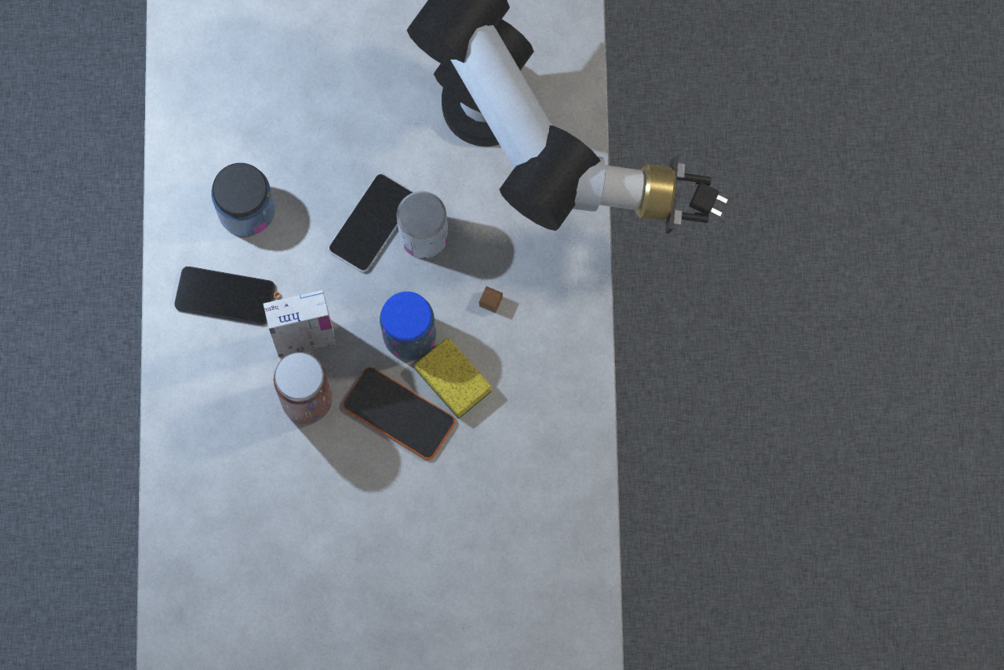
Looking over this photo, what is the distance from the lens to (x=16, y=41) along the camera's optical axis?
5077 mm

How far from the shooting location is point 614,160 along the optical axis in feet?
16.427

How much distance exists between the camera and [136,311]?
4945mm

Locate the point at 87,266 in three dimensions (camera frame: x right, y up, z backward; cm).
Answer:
(-73.5, 12.2, -496.7)

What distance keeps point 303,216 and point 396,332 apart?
28.3cm

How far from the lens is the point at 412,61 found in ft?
14.204

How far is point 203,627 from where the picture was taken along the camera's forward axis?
4.107m

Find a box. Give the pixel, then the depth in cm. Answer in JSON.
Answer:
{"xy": [300, 323], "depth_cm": 406.2}

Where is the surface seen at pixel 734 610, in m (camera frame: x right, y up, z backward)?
(0.398, -0.472, -4.797)

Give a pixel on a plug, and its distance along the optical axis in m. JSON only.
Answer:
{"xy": [706, 199], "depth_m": 4.030}

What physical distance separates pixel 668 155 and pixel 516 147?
1.072 meters

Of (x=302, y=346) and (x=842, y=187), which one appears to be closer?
(x=302, y=346)

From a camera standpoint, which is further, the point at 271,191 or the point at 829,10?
the point at 829,10

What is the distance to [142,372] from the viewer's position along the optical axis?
13.802 ft

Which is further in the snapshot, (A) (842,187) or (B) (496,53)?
(A) (842,187)

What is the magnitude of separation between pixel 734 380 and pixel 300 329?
3.528ft

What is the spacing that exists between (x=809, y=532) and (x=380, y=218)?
1053 millimetres

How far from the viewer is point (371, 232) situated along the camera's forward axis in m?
4.251

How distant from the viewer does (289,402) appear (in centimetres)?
406.3
